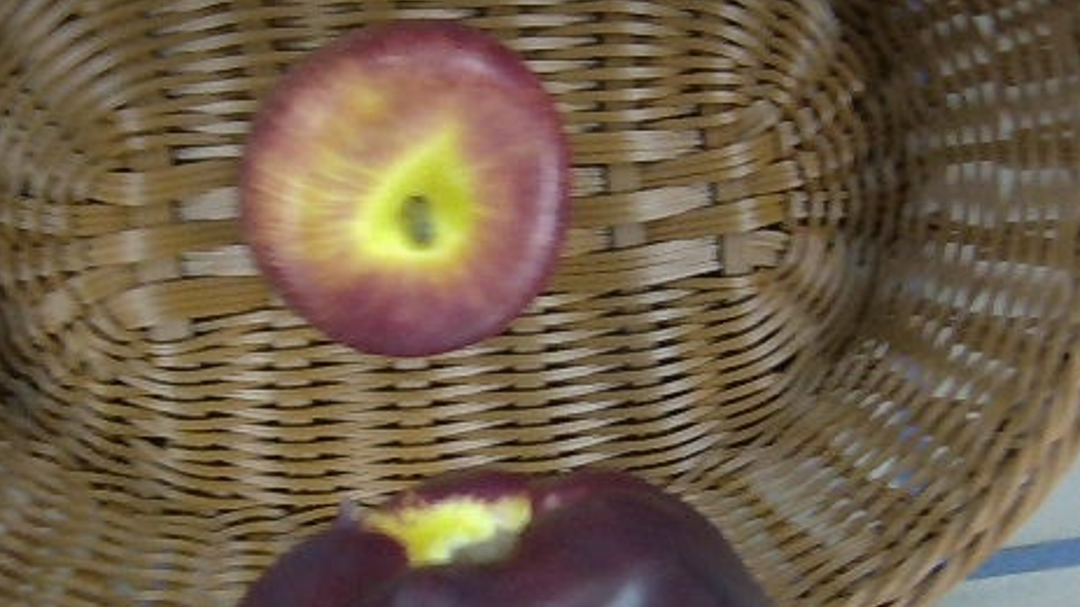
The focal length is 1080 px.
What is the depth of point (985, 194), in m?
0.306
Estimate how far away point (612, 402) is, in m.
0.321
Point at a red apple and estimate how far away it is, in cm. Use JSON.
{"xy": [404, 166], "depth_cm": 22.7}
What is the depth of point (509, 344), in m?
0.310
